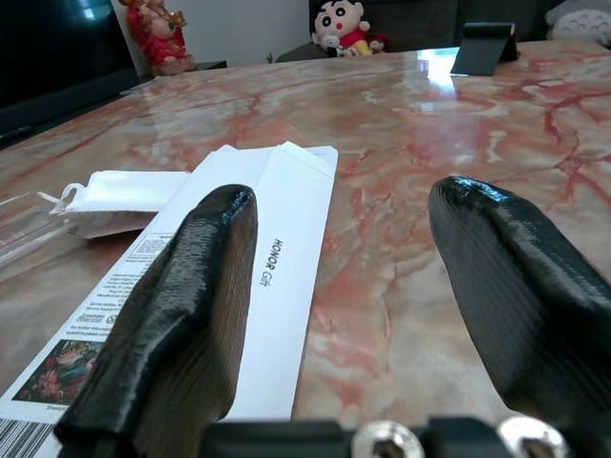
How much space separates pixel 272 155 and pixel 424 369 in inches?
8.32

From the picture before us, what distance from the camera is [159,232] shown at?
0.783 feet

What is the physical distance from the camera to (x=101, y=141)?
1.836 feet

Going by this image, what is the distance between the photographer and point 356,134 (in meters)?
0.435

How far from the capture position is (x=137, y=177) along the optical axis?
36.6 centimetres

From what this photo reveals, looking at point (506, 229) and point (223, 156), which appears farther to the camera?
point (223, 156)

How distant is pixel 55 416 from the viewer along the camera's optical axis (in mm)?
143

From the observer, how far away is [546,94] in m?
0.465

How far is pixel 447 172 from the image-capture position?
328 millimetres

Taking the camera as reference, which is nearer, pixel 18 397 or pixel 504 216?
pixel 504 216

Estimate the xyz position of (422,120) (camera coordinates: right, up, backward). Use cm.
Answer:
(14.0, 11.7, -44.1)

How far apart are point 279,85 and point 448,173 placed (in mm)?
451

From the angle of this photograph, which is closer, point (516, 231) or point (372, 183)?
point (516, 231)

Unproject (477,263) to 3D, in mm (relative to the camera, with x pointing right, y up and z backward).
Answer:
(34, -8, -74)

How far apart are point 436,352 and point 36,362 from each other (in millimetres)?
179

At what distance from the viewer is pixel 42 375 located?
16.1 centimetres

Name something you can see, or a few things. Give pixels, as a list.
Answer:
- carton [258,258]

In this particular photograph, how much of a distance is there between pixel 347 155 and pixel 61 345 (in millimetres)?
292
